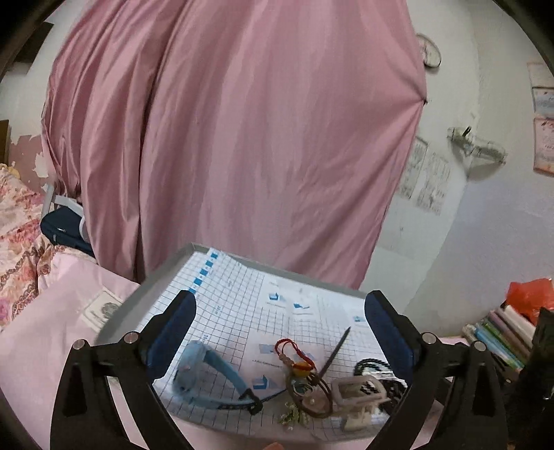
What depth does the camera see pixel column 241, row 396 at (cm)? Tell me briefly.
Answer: Depth: 13.7 cm.
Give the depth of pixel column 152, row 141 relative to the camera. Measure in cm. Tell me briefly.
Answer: 53.6 cm, roughly.
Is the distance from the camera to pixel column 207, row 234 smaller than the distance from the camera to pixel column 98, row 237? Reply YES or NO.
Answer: NO.
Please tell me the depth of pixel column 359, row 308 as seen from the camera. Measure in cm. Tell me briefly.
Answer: Approximately 34.1 cm.
